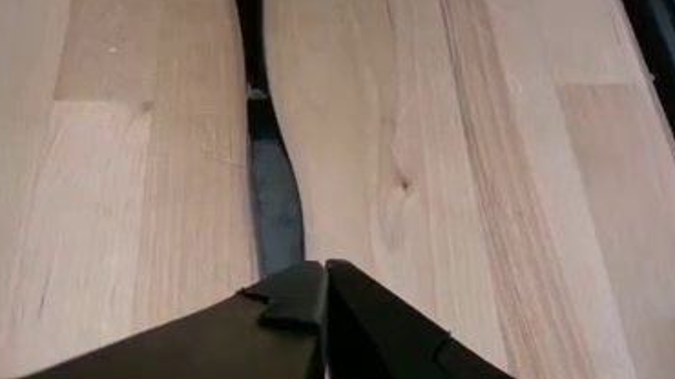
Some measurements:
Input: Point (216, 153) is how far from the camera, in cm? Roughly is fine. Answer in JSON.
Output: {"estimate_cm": 25}
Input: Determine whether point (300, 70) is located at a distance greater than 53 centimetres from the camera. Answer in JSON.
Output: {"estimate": false}
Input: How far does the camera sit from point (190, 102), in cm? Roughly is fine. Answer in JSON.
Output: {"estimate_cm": 26}
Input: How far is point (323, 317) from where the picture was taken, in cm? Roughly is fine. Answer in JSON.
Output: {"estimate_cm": 8}
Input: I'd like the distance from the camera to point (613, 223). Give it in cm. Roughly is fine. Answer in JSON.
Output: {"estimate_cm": 26}
